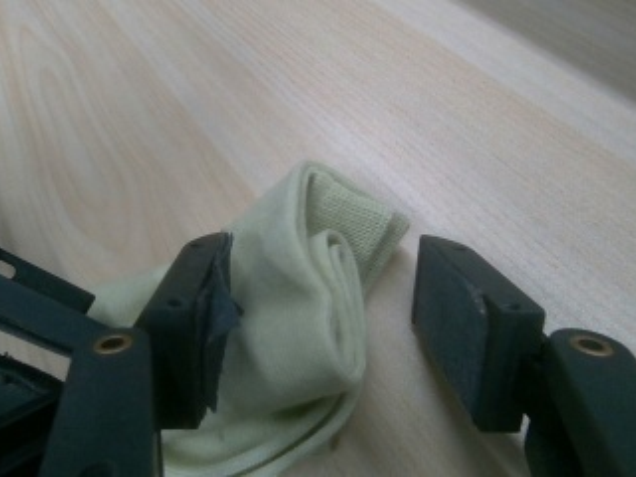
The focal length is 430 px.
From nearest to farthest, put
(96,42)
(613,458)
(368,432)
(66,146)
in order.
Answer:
1. (613,458)
2. (368,432)
3. (66,146)
4. (96,42)

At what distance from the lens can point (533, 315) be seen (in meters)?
0.069

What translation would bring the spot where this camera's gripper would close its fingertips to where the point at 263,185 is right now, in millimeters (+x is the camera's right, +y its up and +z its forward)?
(-18, 24, 32)

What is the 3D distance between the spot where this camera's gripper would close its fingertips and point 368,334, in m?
0.024

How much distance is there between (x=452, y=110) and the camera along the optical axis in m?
0.139

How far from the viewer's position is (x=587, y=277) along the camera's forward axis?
0.111 m

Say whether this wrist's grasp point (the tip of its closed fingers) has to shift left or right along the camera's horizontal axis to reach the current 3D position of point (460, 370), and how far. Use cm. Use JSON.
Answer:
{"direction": "right", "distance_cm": 2.5}

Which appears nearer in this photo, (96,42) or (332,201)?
(332,201)

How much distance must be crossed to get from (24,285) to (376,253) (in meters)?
0.080

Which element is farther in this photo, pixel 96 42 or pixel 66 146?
pixel 96 42

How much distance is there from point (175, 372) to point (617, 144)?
0.126 meters

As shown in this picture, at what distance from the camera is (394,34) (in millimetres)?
157

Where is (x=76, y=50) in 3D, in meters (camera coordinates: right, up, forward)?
(-0.120, 0.094, 0.205)

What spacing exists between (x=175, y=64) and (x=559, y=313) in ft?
0.552

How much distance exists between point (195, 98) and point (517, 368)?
0.490ft

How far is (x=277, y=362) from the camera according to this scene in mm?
82

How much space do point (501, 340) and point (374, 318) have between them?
0.170ft

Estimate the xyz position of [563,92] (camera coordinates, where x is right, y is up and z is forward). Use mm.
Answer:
(72, 43, 132)

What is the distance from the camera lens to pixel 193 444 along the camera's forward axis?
0.328 ft

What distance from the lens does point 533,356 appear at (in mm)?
70

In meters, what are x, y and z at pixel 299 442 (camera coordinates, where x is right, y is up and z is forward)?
(-0.004, -0.043, 0.091)

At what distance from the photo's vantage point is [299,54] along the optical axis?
0.165m

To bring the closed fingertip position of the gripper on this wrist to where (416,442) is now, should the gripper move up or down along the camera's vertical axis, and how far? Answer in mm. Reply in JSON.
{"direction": "down", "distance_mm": 42}

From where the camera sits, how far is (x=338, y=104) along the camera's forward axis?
0.151m

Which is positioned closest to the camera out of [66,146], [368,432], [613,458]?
[613,458]

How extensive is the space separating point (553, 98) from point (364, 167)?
58mm
